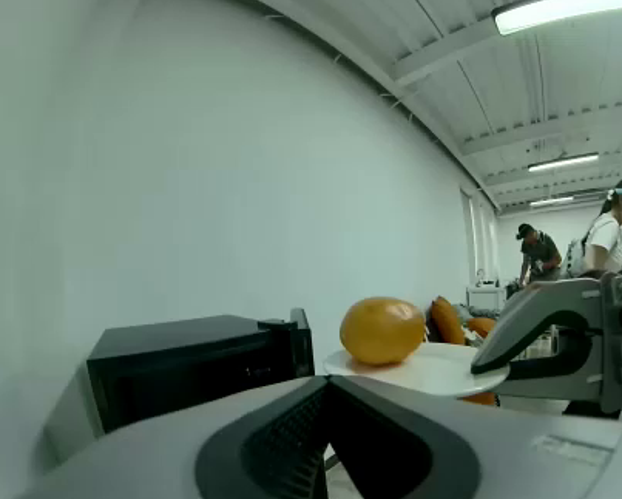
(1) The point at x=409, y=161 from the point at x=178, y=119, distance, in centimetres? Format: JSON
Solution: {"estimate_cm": 189.2}
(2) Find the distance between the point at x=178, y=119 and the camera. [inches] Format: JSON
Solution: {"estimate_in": 31.6}
